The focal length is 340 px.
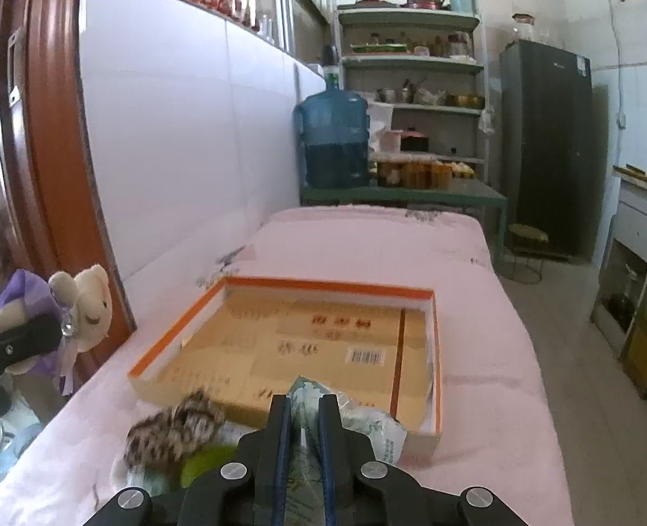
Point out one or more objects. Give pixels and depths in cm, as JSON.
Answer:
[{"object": "tissue pack", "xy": [307, 435], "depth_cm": 10.6}]

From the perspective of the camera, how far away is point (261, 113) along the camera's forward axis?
35.60 inches

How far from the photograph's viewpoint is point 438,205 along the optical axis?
1.26m

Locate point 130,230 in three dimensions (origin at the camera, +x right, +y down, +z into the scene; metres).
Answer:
(-0.280, -0.057, 0.434)

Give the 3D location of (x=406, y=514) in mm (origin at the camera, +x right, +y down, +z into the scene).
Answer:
(18, 50, 53)

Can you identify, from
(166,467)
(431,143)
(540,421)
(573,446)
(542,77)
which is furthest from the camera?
(431,143)

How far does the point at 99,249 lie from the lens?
0.38 m

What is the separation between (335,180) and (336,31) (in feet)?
4.48

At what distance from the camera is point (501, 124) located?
200.7 centimetres

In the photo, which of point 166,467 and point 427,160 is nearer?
point 166,467

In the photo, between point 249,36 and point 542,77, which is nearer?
point 249,36

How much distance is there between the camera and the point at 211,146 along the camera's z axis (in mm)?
653

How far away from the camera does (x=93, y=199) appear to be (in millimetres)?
361

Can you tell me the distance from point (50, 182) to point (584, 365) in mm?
1622

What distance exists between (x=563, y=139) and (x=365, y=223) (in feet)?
6.23

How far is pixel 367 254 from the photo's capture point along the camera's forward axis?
62.1 cm

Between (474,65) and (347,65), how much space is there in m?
0.89

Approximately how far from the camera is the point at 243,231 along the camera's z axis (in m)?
0.82
